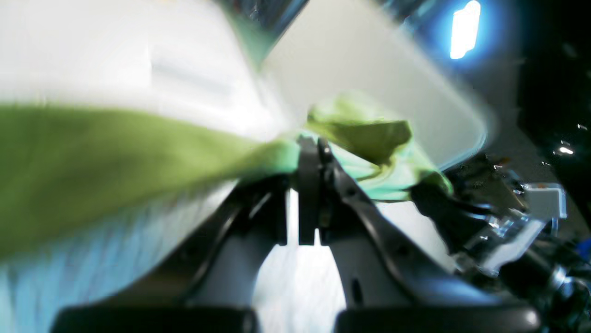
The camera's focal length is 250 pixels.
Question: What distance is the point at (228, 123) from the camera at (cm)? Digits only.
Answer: 56.0

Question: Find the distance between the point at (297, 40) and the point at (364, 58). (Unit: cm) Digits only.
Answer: 22.2

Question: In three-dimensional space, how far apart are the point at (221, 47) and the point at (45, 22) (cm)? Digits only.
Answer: 37.9

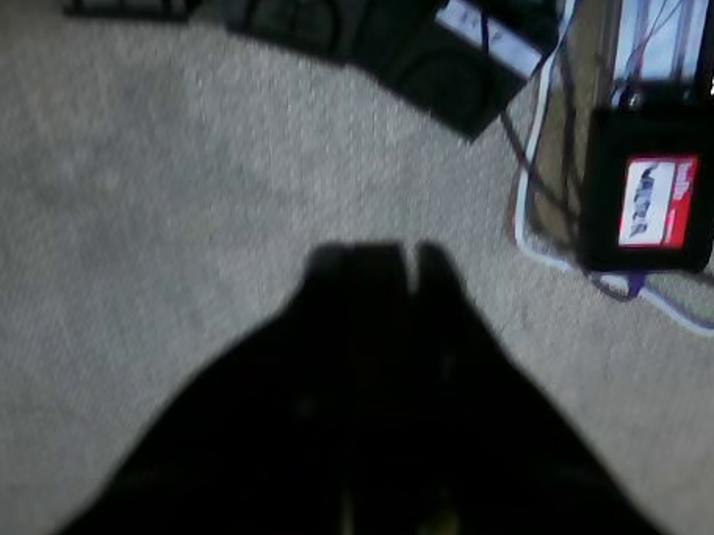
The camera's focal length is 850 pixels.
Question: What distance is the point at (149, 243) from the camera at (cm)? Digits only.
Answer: 71.3

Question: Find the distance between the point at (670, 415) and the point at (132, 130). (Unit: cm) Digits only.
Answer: 55.1

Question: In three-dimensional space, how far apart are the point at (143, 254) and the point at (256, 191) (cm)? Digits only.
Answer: 11.8

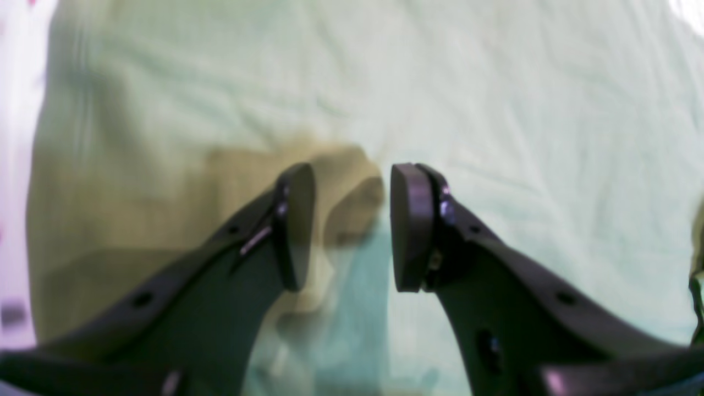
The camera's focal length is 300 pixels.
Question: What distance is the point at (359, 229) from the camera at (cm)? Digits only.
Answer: 11.9

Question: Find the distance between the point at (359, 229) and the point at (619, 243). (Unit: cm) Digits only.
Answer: 14.6

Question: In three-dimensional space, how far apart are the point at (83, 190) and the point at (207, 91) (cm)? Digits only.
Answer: 5.1

